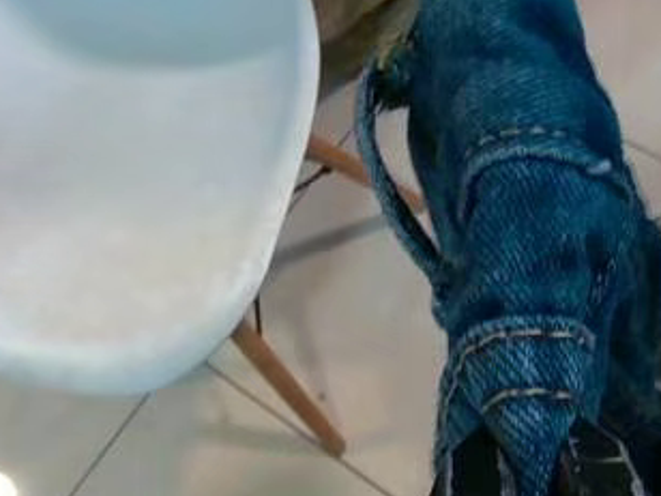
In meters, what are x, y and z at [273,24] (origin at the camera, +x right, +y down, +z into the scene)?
(-0.050, -0.210, 0.879)

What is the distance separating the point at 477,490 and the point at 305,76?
0.787 m

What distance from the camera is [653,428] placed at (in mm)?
111

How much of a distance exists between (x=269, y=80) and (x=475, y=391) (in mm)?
812

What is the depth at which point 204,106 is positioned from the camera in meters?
0.897

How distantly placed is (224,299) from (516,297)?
71.1 cm

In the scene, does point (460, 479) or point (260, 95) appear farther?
point (260, 95)

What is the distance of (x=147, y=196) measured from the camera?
87.3cm

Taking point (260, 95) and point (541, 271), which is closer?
point (541, 271)

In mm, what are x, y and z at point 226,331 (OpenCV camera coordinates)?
(-91, 76, 807)

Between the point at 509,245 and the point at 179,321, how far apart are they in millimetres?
723

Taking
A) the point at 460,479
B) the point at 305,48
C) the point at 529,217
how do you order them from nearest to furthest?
the point at 460,479 < the point at 529,217 < the point at 305,48

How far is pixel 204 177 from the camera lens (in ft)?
2.835

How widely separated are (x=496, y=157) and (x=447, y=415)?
0.150 feet

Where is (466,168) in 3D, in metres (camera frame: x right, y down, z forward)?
(0.020, -0.012, 0.128)

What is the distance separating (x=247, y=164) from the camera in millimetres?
856

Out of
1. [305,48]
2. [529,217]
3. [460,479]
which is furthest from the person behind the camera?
[305,48]

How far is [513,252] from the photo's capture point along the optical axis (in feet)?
0.354

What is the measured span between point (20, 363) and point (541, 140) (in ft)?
2.540

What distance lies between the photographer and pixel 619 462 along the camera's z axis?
3.11 inches

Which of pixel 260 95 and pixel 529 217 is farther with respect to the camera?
pixel 260 95

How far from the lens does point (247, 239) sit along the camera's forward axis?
82.0 centimetres

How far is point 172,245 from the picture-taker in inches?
33.17
